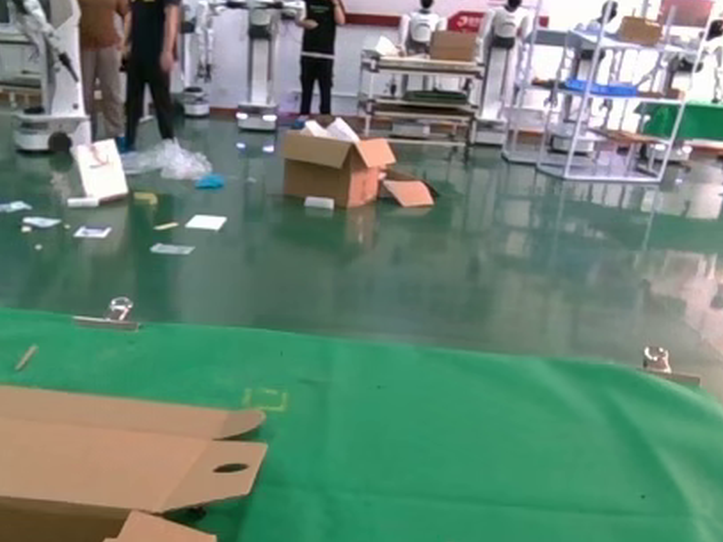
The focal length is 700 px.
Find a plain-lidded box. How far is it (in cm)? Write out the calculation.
Position in the image: (340, 171)
Edge pixels: (284, 166), (378, 174)
Size in the image = sqrt((378 - 284)^2 + (174 - 166)^2) = 94 px
True size ≈ 55.7 cm
Depth = focal length * true size / size in the image = 700 * 55.7 / 94 = 414.8 cm
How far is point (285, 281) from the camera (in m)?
3.012
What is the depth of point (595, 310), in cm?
288.8
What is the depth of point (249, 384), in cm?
65.5
